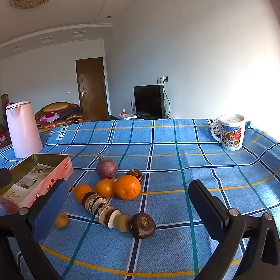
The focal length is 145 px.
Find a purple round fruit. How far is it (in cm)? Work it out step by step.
Position in the image: (107, 169)
Opposite edges: (96, 165), (118, 168)
Size in pixels = sqrt((118 - 96)^2 + (168 - 165)^2) = 22 px
Actual size ≈ 4.9 cm
Distance = focal length * actual size / size in pixels = 145 * 4.9 / 22 = 32.3 cm
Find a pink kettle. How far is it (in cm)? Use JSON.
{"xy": [23, 130], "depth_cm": 44.7}
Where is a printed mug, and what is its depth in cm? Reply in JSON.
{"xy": [231, 132], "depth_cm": 34.5}
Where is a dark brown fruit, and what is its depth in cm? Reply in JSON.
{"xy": [142, 225], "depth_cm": 16.4}
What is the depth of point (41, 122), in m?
3.184
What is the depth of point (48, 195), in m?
0.079
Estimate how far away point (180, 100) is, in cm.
156.6
